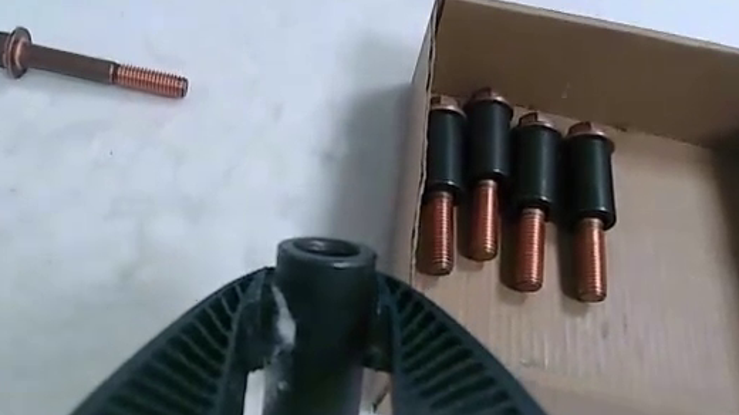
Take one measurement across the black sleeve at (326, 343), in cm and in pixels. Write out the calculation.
Real span ≈ 1.8 cm
Edge pixels: (275, 338), (366, 347)
Span in pixels = √((366 - 275)² + (347 - 338)²) = 91 px
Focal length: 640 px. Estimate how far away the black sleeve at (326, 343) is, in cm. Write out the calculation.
Depth = focal length × real span / span in pixels = 640 × 1.8 / 91 = 12.7 cm
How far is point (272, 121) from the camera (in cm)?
26.0
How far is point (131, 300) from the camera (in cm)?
21.0
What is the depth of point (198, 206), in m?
0.233
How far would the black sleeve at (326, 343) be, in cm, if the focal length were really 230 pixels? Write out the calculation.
Depth = focal length × real span / span in pixels = 230 × 1.8 / 91 = 4.5 cm
